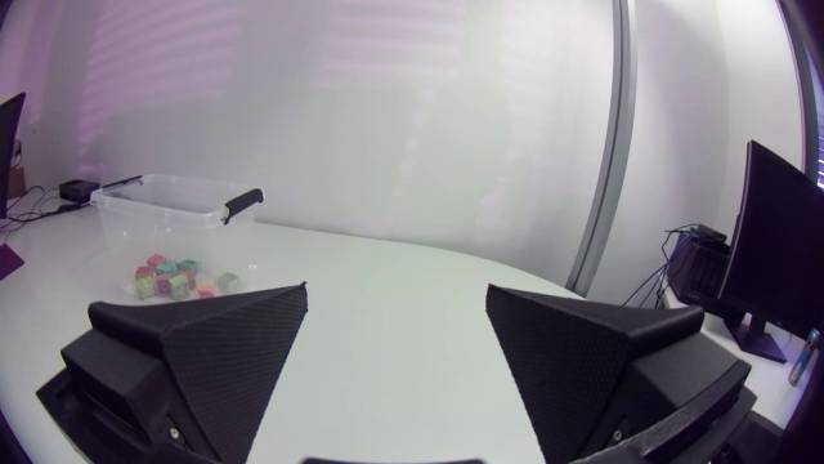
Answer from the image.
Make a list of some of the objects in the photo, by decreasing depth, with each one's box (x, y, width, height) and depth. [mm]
1. small colored cube: [218, 272, 23, 22], 384 mm
2. small colored cube: [197, 285, 21, 14], 325 mm
3. small colored cube: [169, 275, 20, 25], 321 mm
4. small colored cube: [154, 273, 17, 23], 318 mm
5. clear plastic container: [90, 174, 173, 129], 289 mm

